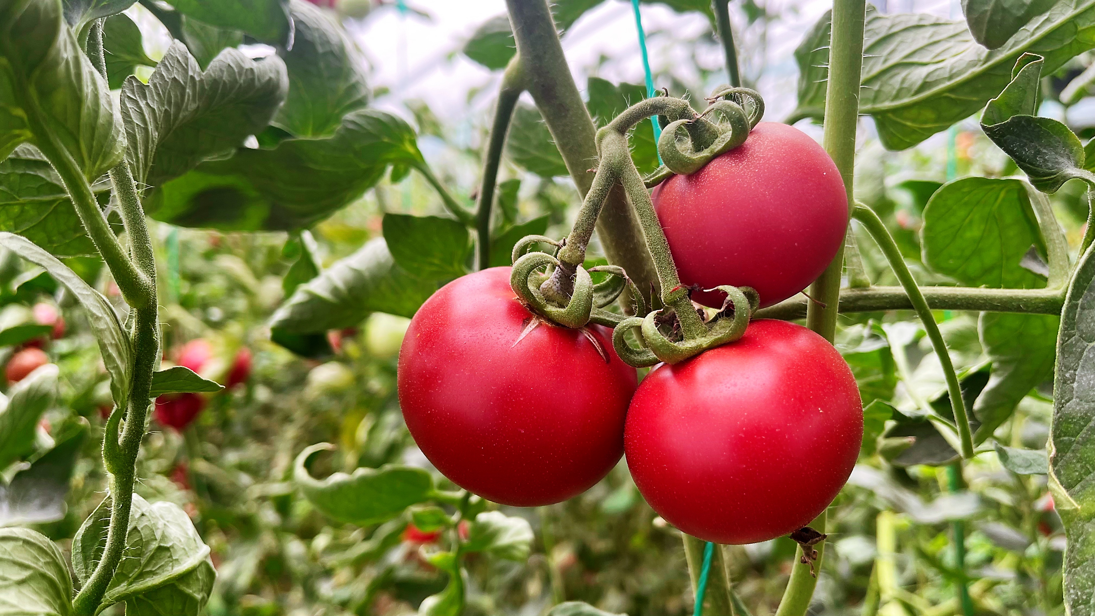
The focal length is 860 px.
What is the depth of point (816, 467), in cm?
21.8
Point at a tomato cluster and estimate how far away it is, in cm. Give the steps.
Position in the image: (683, 413)
Edge pixels: (424, 450), (838, 249)
Apparent span = sqrt((838 - 424)^2 + (450 - 249)^2) = 460 px
Real span ≈ 12.4 cm
Distance = focal length * real span / apparent span = 860 * 12.4 / 460 = 23.2 cm
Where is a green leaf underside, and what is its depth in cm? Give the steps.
Position in the image: (288, 179)
Edge pixels: (152, 216), (413, 142)
Apparent span = sqrt((413 - 152)^2 + (216 - 142)^2) = 271 px
Real span ≈ 11.2 cm
Distance = focal length * real span / apparent span = 860 * 11.2 / 271 = 35.5 cm
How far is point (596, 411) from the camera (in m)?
0.240
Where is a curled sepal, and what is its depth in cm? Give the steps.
Position in the image: (705, 341)
Edge pixels: (649, 349), (752, 309)
Apparent span = sqrt((752 - 649)^2 + (349 - 309)^2) = 110 px
Real span ≈ 2.9 cm
Distance = focal length * real span / apparent span = 860 * 2.9 / 110 = 22.7 cm
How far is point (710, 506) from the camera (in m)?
0.222
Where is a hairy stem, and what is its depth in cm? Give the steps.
Position in the image: (923, 315)
Edge pixels: (864, 205), (971, 455)
Apparent span = sqrt((971 - 864)^2 + (455 - 205)^2) = 272 px
Real span ≈ 9.0 cm
Distance = focal length * real span / apparent span = 860 * 9.0 / 272 = 28.5 cm
